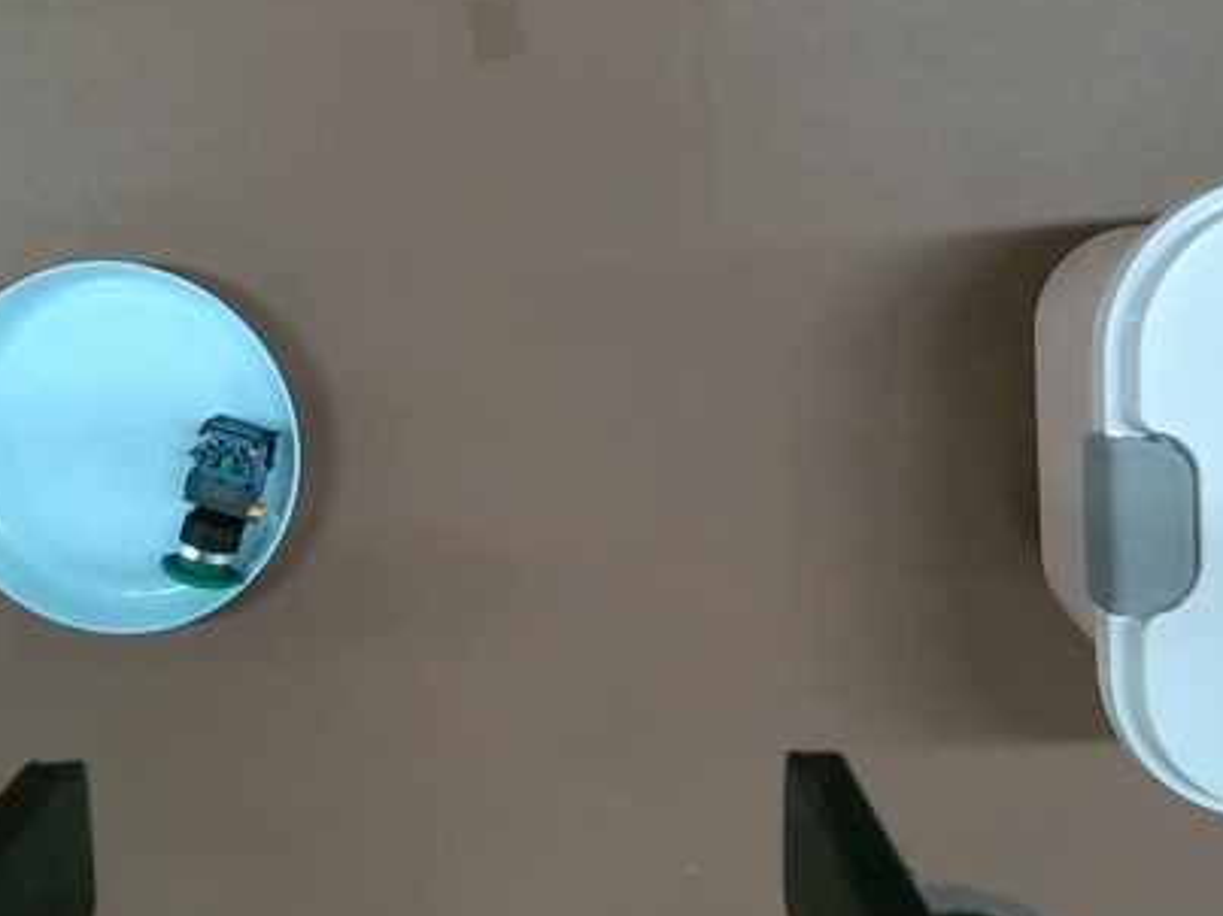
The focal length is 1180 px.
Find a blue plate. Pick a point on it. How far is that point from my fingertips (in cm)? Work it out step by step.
Where the fingertips would meet: at (445, 779), depth ≈ 16.4 cm
Blue plate: at (56, 474), depth ≈ 59.2 cm
Ahead = object depth − fingertip depth = 59.2 − 16.4 = 42.8 cm
Right of the fingertips ≈ -22.3 cm
Down from the fingertips ≈ 0.8 cm
Distance = √(ahead² + right² + down²) = √(42.8² + (-22.3)² + 0.8²) = 48.3 cm
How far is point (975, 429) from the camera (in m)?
0.570
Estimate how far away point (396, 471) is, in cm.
58.7
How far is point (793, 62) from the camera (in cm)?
55.4
